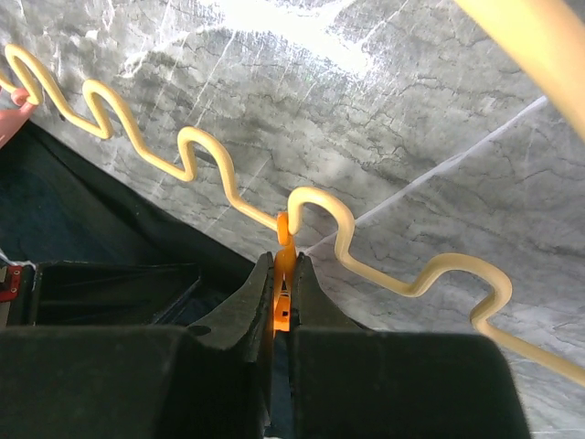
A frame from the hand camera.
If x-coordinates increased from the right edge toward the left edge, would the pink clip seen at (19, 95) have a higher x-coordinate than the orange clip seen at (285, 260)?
yes

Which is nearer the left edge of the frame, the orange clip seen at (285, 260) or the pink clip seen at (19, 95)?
the pink clip

